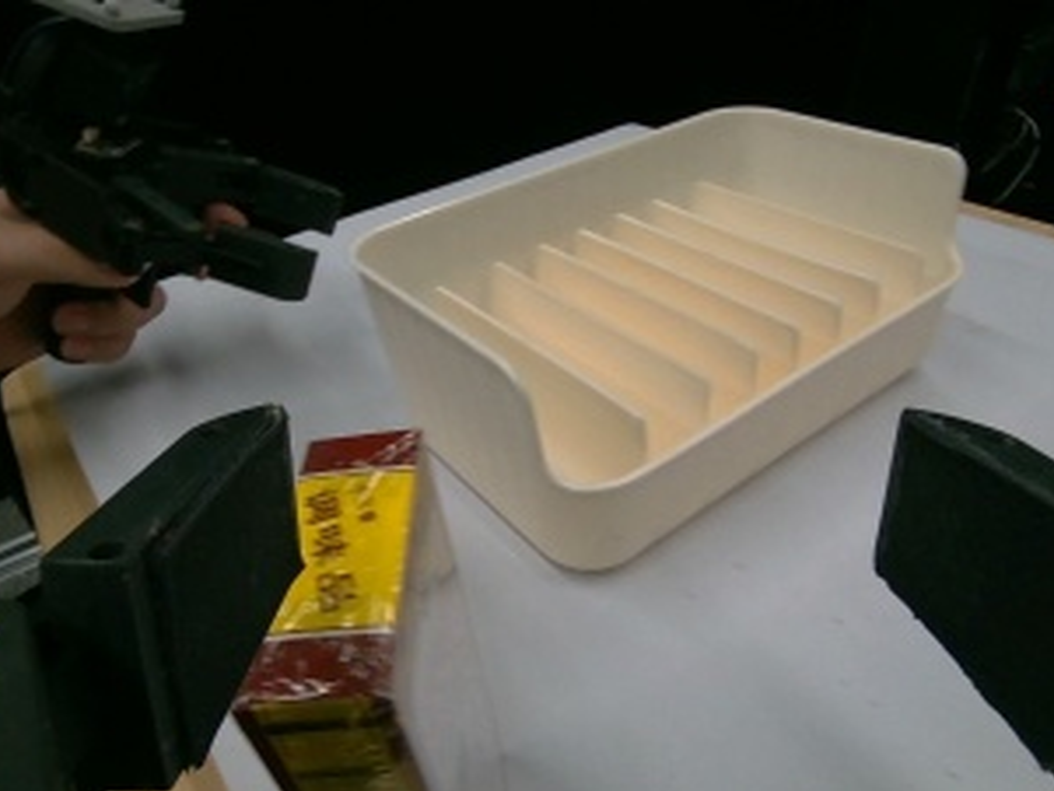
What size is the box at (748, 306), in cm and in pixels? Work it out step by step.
Real span: about 24.2 cm
Edges: (418, 423), (954, 235)
Apparent span = sqrt((954 - 418)^2 + (423 - 235)^2) = 568 px
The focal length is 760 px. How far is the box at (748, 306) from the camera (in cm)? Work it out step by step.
Distance from the camera = focal length * real span / apparent span = 760 * 24.2 / 568 = 32.4 cm
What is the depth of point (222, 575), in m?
0.076
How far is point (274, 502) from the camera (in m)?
0.089
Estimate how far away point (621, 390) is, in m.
0.288
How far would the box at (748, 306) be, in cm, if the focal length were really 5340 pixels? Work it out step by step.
Distance from the camera = focal length * real span / apparent span = 5340 * 24.2 / 568 = 227.5 cm
